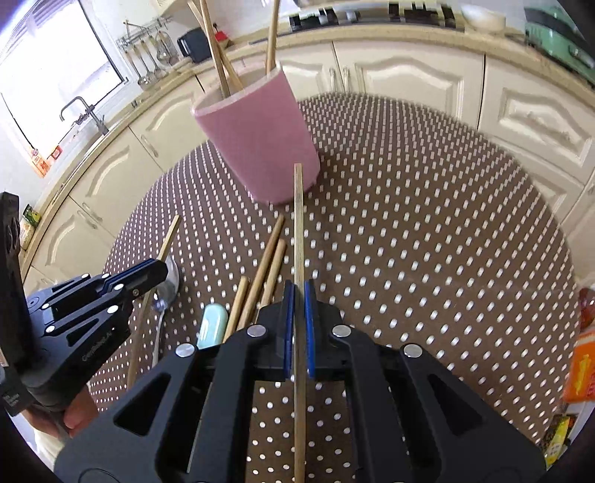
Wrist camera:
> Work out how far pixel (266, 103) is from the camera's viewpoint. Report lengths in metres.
0.141
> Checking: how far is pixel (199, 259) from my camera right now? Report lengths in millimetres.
207
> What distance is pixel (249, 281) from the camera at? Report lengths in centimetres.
17.6
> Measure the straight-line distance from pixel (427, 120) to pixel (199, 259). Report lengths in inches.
11.9
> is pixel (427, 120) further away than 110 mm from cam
Yes
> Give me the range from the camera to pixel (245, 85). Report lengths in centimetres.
17.7
